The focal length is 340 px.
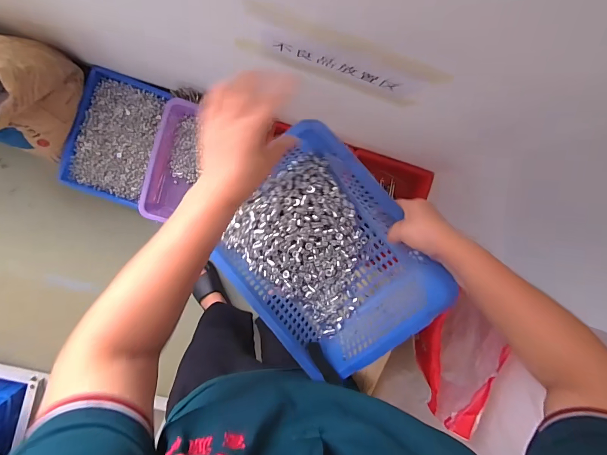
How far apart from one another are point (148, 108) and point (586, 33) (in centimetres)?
110.9

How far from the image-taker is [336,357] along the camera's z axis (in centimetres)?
55.5

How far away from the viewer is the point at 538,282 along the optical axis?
687 mm

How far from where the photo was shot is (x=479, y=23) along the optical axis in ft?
2.236

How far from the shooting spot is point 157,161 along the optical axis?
38.79 inches

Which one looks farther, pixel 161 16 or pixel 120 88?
pixel 120 88

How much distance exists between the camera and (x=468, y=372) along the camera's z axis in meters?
0.881

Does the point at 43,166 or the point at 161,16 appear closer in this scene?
the point at 161,16

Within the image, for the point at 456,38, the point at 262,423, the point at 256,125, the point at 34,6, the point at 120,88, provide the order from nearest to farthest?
the point at 262,423, the point at 256,125, the point at 456,38, the point at 34,6, the point at 120,88

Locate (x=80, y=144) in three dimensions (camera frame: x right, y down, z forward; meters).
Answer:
(-0.715, -0.266, 1.082)

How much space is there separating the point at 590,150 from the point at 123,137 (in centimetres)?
119.7

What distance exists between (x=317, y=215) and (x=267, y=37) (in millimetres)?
327

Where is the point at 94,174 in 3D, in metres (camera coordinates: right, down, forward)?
(-0.685, -0.172, 1.106)

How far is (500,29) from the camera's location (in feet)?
2.126

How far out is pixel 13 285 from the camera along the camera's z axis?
111.4cm

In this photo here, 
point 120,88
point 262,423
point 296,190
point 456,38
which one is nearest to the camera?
point 262,423

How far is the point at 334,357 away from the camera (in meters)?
0.556

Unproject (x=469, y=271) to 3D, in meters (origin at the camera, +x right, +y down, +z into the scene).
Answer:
(0.211, 0.055, 0.428)

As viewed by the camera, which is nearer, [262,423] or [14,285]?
[262,423]

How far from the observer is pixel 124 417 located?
261 millimetres

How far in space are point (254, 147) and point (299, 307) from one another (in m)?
0.328

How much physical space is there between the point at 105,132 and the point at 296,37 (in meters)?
0.810

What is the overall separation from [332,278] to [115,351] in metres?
0.383
